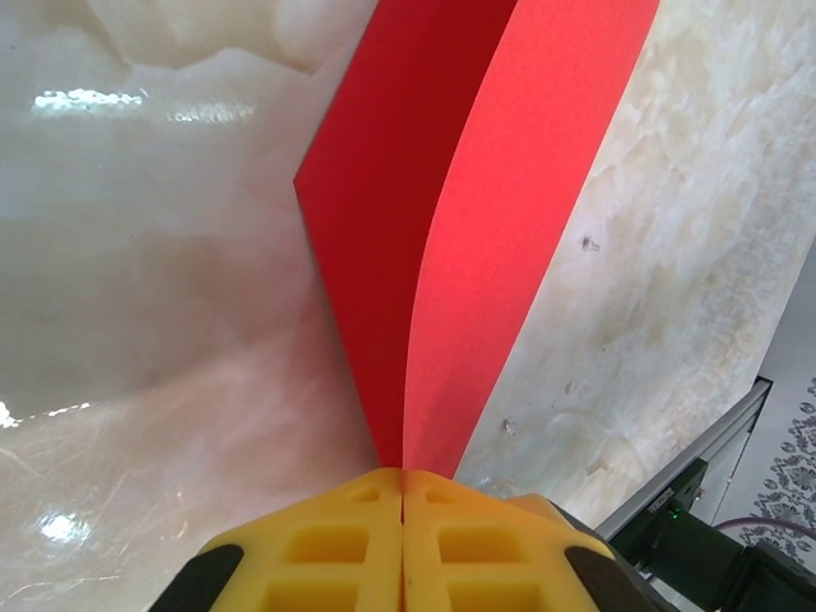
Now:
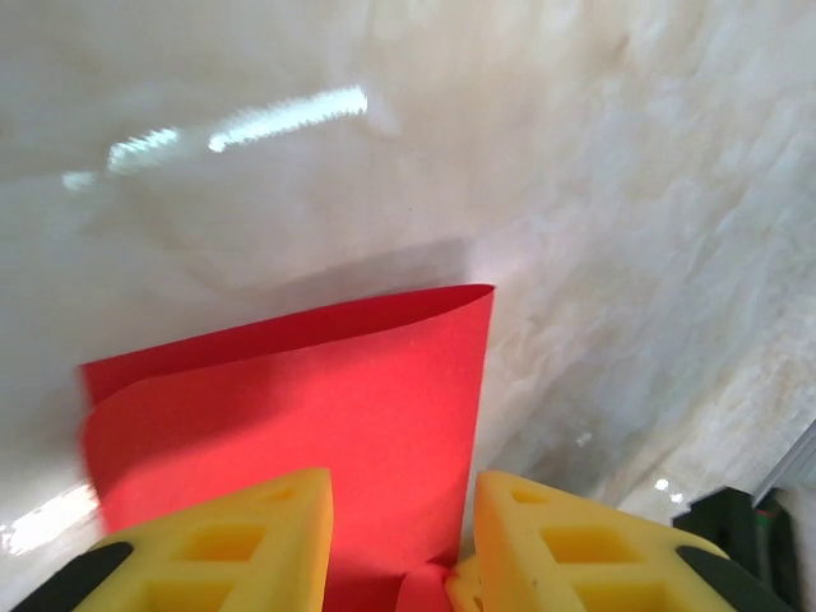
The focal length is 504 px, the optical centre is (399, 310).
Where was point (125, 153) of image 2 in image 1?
out of view
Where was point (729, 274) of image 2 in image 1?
[743, 163]
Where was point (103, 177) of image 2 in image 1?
out of view
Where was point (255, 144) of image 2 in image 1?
out of view
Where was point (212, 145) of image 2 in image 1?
out of view
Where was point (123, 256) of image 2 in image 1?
out of view
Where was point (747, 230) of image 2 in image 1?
[761, 129]
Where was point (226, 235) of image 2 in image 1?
out of view
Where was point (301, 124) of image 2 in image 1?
out of view
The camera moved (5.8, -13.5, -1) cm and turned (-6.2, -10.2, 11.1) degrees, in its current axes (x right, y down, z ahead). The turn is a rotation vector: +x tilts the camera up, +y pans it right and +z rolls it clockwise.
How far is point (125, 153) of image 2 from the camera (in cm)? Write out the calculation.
Match in image 1: out of view, so can't triangulate
Depth ≈ 8.2 cm
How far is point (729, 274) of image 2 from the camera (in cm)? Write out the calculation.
Match in image 1: (743, 163)
Lens distortion: small
With the camera's turn undone = (743, 163) rotated by (6.2, 10.2, -11.1) degrees = (867, -15)
Parallax in y = -15 − 274 = -289 px
Pixels from centre = -15 − 310 = -325 px
Depth = (focal length × move down − pixels from centre × move ahead) ÷ parallax = (504 × (-13.5) − (-325) × (-1)) ÷ (-289) = (-6804 − 325) ÷ (-289) = -7129 ÷ (-289) = 24.7 cm
